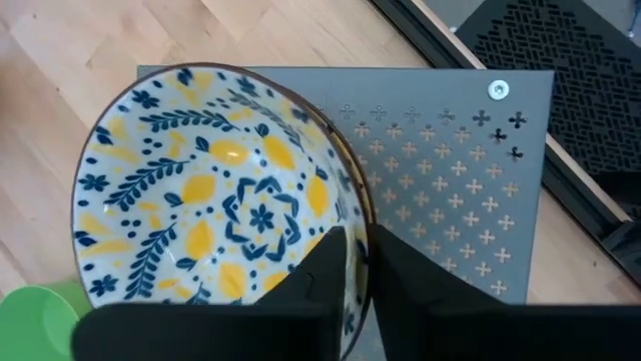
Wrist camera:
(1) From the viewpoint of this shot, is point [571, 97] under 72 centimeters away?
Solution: yes
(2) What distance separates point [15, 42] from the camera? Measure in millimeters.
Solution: 376 millimeters
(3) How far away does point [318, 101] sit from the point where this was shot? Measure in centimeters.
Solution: 16.0 centimeters
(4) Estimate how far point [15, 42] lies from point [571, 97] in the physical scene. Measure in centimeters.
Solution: 73.2 centimeters
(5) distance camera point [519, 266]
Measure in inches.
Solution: 6.0 inches
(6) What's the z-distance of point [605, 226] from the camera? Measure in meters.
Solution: 0.246 meters
